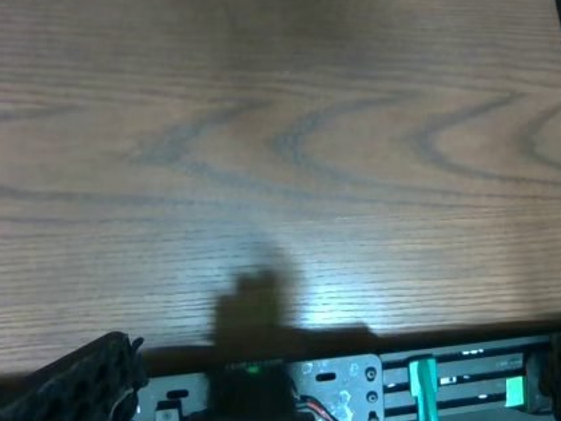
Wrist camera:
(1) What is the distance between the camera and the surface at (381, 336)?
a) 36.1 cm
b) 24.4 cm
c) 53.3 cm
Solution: a
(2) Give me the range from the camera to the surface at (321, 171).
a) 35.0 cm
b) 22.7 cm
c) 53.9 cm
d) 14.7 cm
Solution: a
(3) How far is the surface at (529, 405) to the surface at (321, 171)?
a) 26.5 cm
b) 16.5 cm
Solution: a
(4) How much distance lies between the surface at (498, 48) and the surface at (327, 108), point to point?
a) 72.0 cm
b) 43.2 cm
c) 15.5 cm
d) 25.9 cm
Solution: c
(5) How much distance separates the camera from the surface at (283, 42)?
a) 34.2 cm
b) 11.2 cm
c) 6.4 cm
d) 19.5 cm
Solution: a
